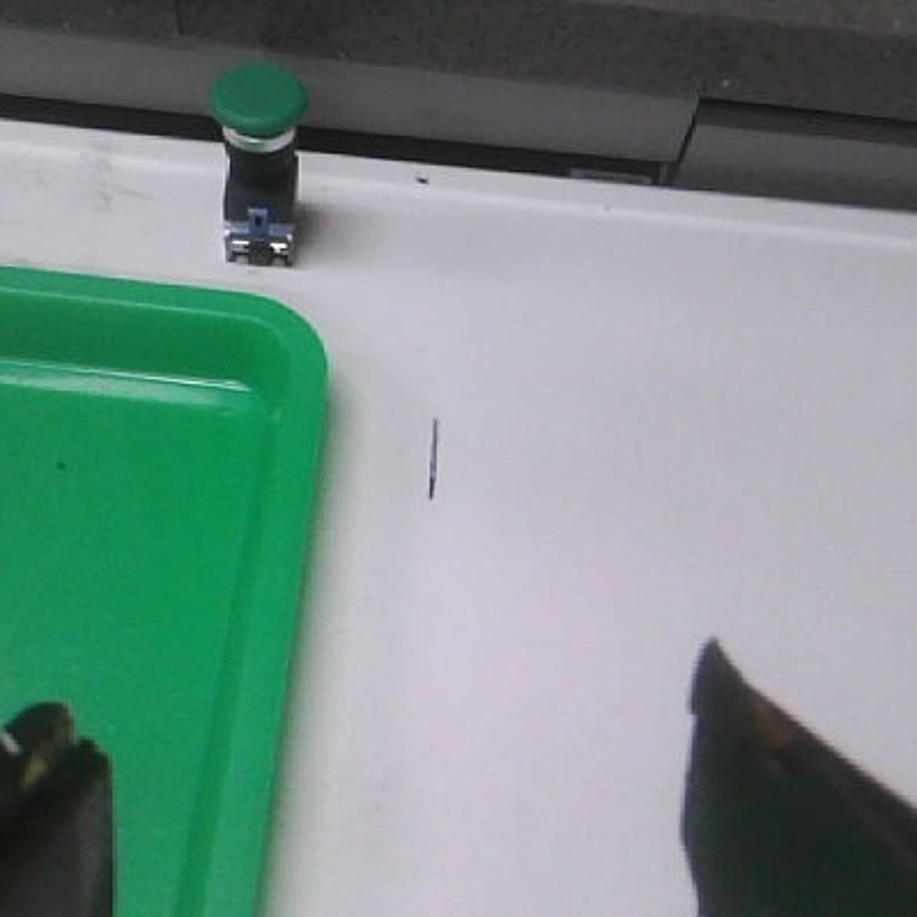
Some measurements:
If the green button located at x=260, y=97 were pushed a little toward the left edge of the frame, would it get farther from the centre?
Yes.
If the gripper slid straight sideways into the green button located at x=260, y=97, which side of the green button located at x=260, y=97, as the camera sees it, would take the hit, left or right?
Right.
